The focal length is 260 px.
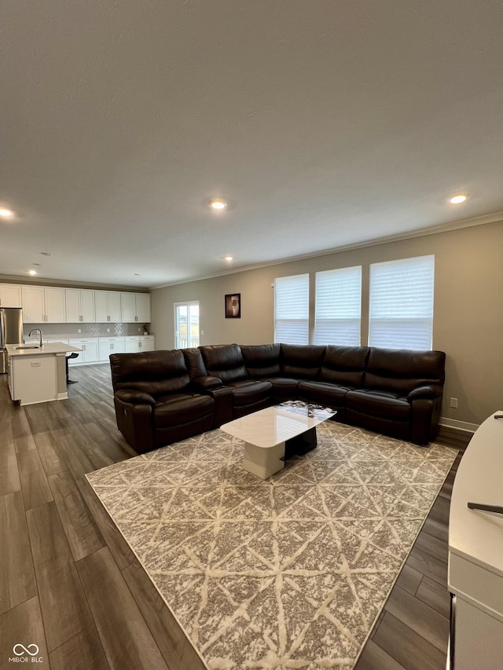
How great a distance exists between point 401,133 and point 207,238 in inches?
106

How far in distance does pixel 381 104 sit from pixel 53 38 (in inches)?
63.4

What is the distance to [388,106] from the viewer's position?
4.85 feet

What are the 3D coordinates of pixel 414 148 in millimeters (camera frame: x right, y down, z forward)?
(1152, -1315, 1854)

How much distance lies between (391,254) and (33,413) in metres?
5.85

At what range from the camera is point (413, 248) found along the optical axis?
3709 mm

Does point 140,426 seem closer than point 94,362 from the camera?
Yes

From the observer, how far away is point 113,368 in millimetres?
3275

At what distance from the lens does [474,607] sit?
67 cm

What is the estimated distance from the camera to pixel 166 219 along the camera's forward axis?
3.16 metres

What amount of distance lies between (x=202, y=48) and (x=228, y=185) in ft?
3.95

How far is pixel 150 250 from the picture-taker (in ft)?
14.7

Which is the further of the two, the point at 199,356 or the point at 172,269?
the point at 172,269

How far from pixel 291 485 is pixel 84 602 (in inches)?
59.0

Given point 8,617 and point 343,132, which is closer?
point 8,617

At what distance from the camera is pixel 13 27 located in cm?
106

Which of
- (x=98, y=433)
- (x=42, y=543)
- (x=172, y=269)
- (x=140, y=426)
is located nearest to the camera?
(x=42, y=543)

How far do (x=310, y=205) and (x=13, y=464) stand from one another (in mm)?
3931

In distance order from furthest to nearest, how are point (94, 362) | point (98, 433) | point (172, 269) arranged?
point (94, 362), point (172, 269), point (98, 433)

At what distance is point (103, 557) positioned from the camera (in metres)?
1.55

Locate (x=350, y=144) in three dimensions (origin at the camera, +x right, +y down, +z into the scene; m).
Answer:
(0.68, -1.31, 1.81)

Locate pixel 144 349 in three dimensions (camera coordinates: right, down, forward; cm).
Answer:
(-368, 48, 899)

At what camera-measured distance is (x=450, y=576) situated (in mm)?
669
